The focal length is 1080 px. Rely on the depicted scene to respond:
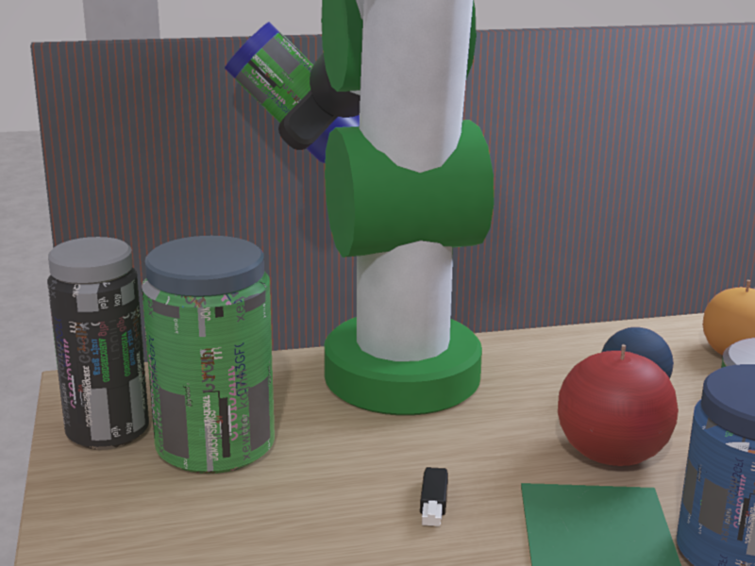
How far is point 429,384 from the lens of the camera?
81.1 cm

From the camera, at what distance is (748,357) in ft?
2.76

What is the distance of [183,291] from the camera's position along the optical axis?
69.1 cm

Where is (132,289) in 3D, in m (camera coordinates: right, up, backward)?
(-0.169, -0.004, -0.742)

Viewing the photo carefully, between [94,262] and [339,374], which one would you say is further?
[339,374]

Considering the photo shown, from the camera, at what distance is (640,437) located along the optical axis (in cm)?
72.1

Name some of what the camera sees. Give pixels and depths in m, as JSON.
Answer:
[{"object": "jar", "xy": [98, 341], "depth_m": 0.734}]

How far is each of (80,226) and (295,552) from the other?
0.63m

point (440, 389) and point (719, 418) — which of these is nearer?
point (719, 418)

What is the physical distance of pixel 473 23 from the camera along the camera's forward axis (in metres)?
0.85

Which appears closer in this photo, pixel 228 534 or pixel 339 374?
pixel 228 534

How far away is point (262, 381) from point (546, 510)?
0.21 m

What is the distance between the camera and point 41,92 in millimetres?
1123

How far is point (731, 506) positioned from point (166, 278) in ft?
1.22

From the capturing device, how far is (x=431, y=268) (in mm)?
807

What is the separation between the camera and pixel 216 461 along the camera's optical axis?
735mm

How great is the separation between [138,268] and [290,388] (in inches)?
16.60

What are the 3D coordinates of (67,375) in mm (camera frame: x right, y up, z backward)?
(-216, -65, -749)
